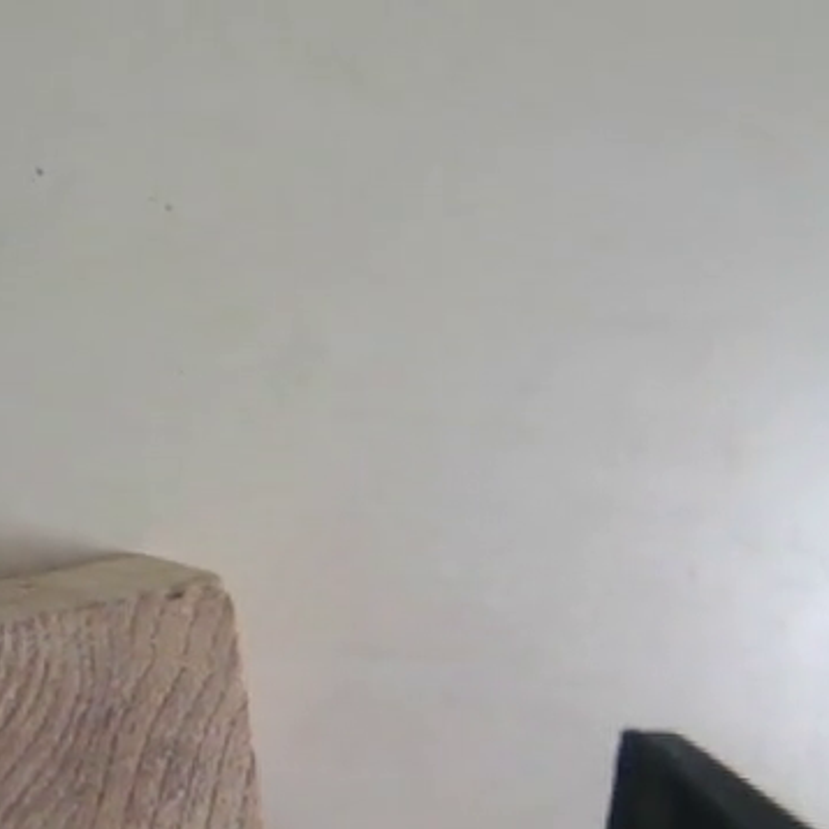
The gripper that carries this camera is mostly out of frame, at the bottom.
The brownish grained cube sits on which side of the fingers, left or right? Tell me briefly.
Left!

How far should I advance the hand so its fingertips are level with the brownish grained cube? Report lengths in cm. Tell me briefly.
The brownish grained cube: 4.7 centimetres.

